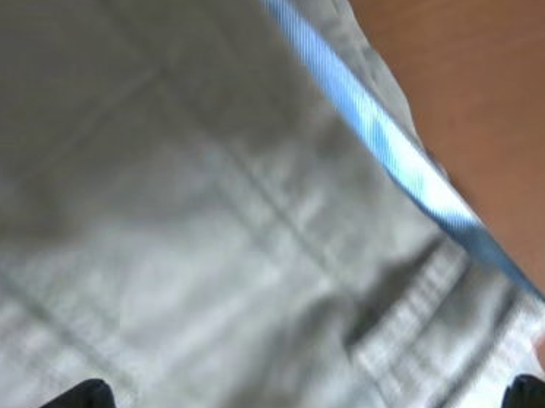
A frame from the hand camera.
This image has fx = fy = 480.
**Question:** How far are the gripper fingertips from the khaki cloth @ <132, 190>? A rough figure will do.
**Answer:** Roughly 10 centimeters.

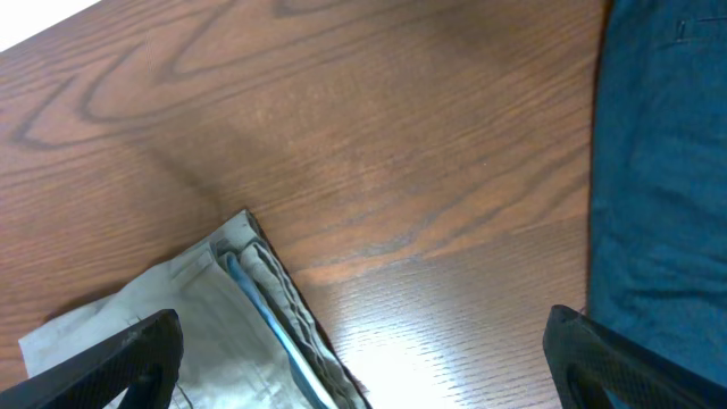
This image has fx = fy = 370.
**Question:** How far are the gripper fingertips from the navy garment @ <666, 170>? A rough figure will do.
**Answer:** Roughly 28 centimeters.

